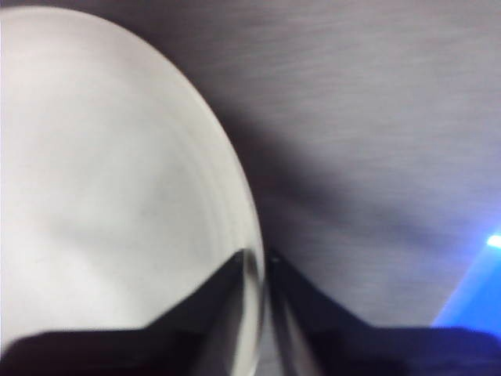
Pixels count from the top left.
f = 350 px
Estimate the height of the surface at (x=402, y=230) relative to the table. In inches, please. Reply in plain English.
Relative to the table, the height of the surface at (x=402, y=230) is 0.0 inches.

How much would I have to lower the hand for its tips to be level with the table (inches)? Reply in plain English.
To bring its tips level with the table, the hand must descend 1.0 inches.

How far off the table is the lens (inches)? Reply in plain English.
The lens's height over the table is 6.0 inches.

